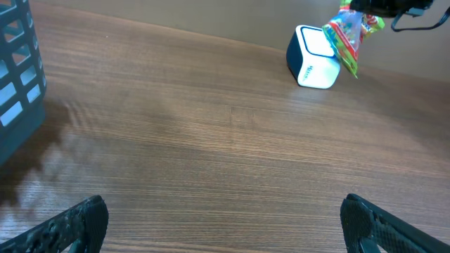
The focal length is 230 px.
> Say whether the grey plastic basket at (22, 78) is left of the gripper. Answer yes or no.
Yes.
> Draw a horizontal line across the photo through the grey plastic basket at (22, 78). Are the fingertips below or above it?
Below.
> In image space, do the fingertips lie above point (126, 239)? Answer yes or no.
Yes.
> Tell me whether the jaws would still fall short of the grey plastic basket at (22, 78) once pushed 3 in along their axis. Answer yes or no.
Yes.
